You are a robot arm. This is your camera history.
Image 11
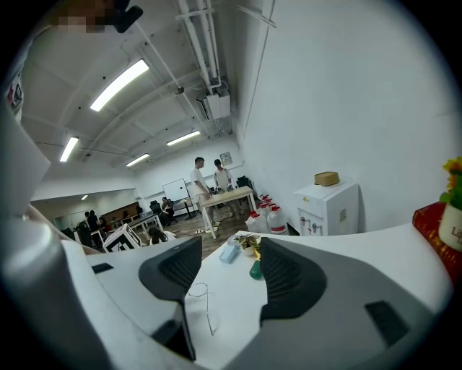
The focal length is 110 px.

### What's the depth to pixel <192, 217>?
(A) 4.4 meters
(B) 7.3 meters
A

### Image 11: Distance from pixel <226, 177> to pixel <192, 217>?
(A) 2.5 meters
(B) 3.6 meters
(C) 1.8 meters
A

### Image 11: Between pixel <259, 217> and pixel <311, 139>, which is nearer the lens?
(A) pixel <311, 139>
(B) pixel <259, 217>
A

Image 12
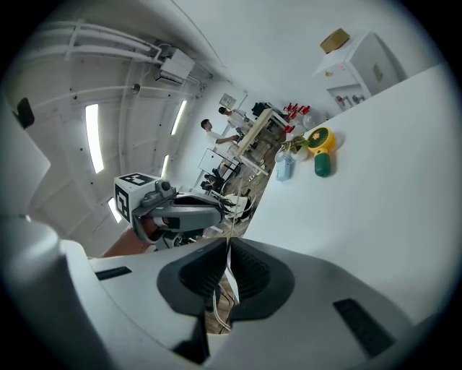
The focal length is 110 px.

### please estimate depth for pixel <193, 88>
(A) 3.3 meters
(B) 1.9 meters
A

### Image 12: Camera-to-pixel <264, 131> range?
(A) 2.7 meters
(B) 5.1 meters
A

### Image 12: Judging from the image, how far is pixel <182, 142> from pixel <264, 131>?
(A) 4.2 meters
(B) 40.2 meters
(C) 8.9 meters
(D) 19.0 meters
A

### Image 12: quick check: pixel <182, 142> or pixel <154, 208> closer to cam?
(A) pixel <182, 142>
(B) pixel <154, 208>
B

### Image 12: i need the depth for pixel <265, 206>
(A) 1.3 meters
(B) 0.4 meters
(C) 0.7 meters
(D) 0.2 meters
B

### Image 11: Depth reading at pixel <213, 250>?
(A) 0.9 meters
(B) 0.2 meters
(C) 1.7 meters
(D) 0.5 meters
C

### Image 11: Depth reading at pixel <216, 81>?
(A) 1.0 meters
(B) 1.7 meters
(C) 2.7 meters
B

